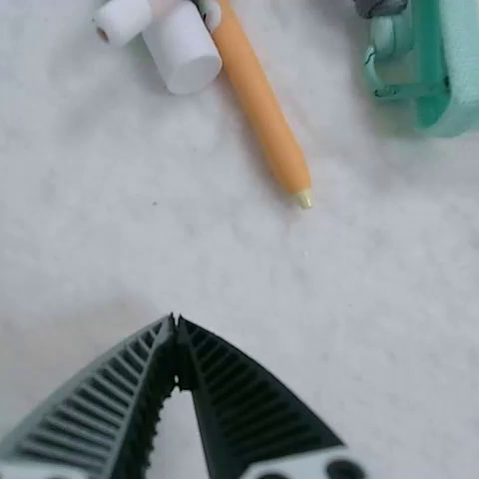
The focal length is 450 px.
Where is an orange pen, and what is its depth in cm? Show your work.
Pixel: (242, 67)
Opposite edges: (243, 109), (273, 94)
Apparent size = √((273 − 243)² + (109 − 94)²) = 34 px
Real size ≈ 1.1 cm
Depth = focal length × real size ÷ apparent size = 450 × 1.1 ÷ 34 = 14.6 cm
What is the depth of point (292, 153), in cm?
14.5
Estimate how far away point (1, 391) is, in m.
0.139
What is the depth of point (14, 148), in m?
0.155
